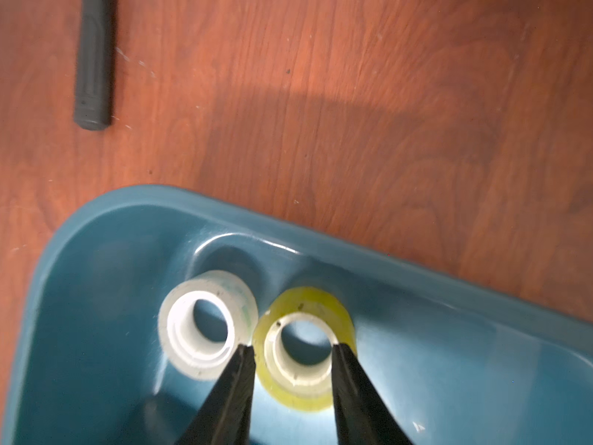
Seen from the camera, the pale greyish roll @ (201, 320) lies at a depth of 137 millimetres.
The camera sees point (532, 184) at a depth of 108 millimetres.
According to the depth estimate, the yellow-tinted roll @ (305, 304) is 109 millimetres from the camera.
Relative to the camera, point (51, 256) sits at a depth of 79 millimetres.
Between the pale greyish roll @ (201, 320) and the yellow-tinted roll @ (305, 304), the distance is 64 millimetres.
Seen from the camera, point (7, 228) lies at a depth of 166 millimetres.
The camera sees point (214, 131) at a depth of 135 millimetres.
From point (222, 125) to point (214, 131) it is 6 millimetres.
